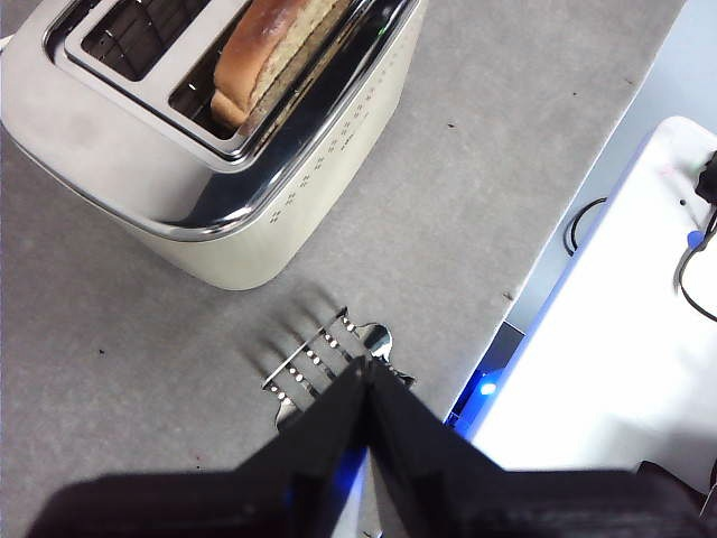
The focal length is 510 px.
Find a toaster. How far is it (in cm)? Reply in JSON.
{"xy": [108, 79], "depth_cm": 24.9}
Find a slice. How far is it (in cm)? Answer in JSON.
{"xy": [272, 30], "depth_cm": 23.7}
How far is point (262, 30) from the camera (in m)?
0.237
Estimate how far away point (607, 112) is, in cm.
48.5
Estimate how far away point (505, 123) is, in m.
0.473
